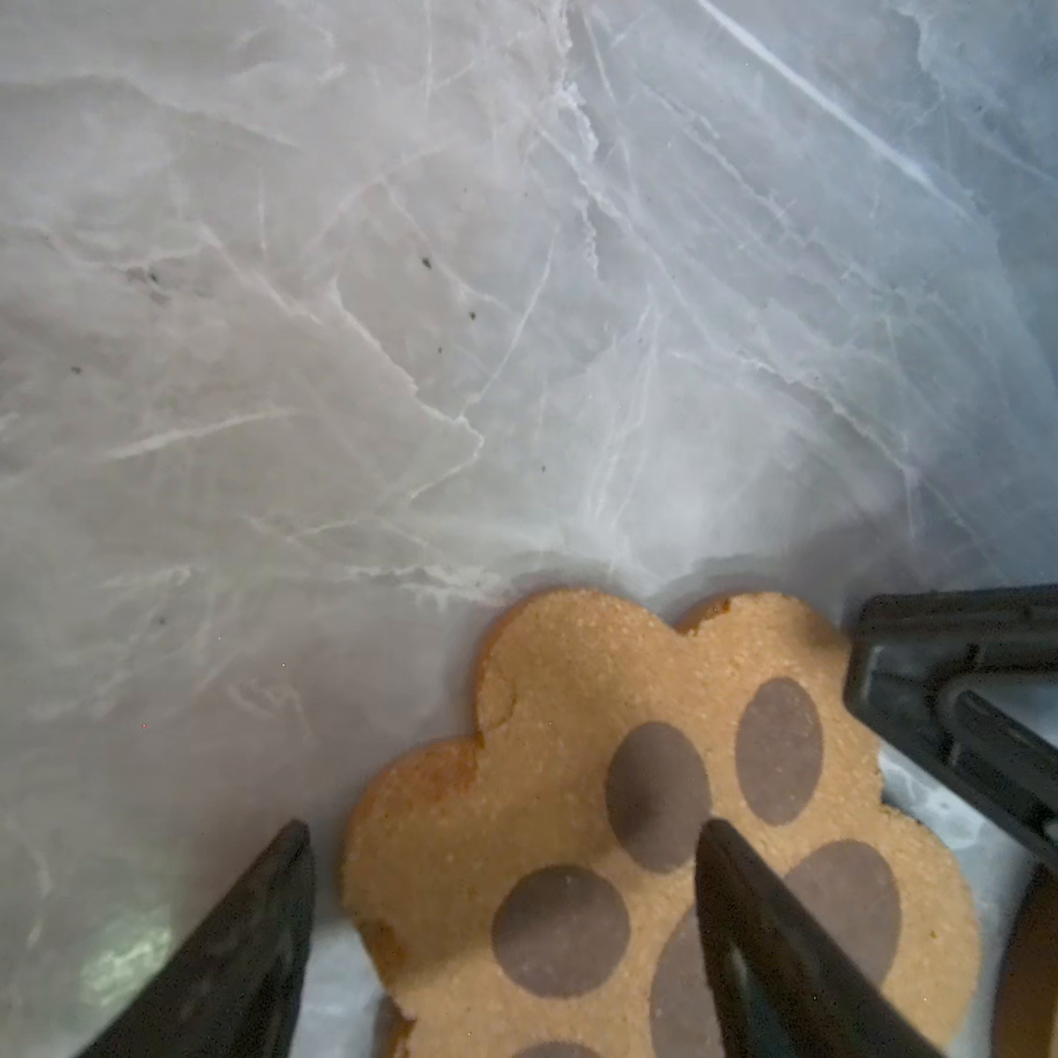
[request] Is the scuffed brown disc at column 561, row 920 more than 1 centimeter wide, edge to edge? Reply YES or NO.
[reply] YES
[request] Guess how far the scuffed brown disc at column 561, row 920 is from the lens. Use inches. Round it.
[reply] around 4 inches
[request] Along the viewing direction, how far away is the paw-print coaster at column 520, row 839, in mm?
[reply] around 101 millimeters
